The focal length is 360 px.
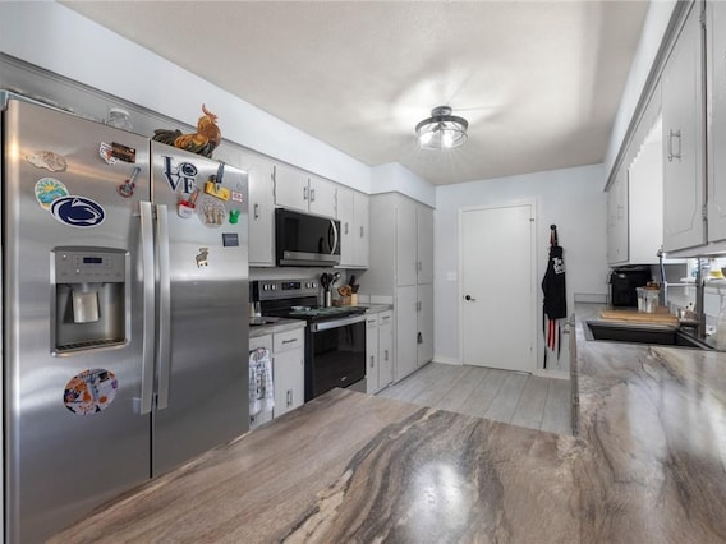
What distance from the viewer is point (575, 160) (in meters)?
3.81

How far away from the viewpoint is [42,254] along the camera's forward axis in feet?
4.04

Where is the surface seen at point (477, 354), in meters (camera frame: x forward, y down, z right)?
(4.58, 1.06, 1.47)

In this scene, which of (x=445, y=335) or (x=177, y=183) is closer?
(x=177, y=183)

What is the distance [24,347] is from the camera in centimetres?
119

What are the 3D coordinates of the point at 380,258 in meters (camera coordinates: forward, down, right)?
(4.02, -0.15, 0.20)

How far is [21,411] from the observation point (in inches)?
46.3

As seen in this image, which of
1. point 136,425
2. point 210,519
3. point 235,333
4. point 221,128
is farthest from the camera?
point 221,128

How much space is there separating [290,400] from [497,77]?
8.33ft

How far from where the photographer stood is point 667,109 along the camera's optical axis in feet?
4.86

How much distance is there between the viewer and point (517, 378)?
4.11m

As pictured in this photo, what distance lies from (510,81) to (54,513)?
3050mm

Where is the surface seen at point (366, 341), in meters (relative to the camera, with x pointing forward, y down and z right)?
(3.42, 0.67, 0.03)

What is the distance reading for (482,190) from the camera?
4.59 m

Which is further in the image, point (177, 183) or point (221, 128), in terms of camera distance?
point (221, 128)

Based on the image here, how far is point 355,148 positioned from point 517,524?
3372 mm

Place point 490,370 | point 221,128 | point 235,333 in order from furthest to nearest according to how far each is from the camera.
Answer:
point 490,370, point 221,128, point 235,333

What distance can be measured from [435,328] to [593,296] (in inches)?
74.1

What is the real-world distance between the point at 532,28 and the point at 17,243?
236 cm

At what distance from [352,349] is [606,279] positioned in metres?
2.94

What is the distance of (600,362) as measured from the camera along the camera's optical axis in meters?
1.38

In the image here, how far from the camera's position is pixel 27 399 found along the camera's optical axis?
1.19 metres

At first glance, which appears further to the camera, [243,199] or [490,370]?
[490,370]
